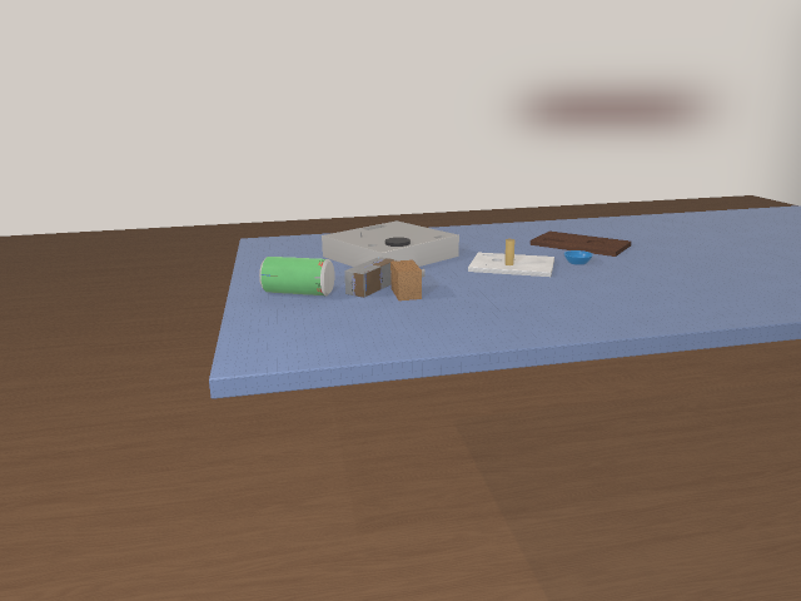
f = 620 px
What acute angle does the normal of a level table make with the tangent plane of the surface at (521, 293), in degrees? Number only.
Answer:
90
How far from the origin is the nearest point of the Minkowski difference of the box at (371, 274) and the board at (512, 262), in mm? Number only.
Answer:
155
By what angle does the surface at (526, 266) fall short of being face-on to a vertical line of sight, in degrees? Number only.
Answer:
2
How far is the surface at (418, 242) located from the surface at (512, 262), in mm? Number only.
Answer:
197
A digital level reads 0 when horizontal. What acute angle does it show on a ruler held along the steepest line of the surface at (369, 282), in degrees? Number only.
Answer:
90
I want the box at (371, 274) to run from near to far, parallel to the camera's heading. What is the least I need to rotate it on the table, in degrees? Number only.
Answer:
33
